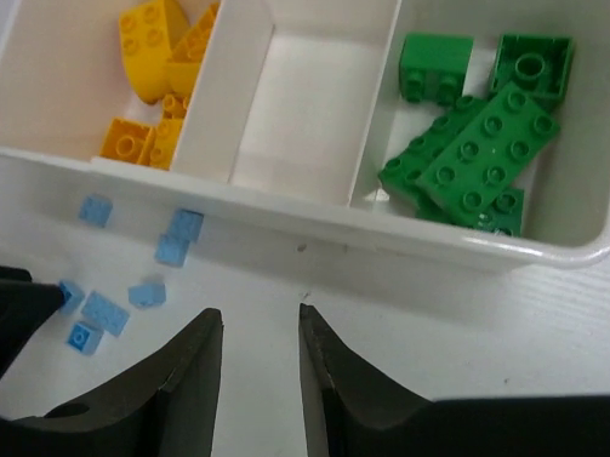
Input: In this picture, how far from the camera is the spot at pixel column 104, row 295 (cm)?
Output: Approximately 29.4 centimetres
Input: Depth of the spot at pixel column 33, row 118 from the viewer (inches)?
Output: Approximately 10.0 inches
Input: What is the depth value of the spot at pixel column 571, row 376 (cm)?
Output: Approximately 22.6 centimetres
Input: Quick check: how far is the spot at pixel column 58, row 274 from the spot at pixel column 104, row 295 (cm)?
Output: Approximately 4.0 centimetres
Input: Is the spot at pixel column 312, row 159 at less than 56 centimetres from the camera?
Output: Yes
